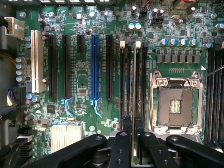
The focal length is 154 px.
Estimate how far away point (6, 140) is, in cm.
21.8
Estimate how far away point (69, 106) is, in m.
0.220
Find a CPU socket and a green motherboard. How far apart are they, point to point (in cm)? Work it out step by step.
CPU socket: pixel (175, 105), depth ~ 21.9 cm
Green motherboard: pixel (81, 109), depth ~ 22.4 cm
Offset in the image plane ~ 13.7 cm
Depth offset = 22.4 - 21.9 = 0.5 cm
Straight-line distance = sqrt(offset in the image plane**2 + depth offset**2) = sqrt(13.7**2 + 0.5**2) = 13.7 cm
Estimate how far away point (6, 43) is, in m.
0.208
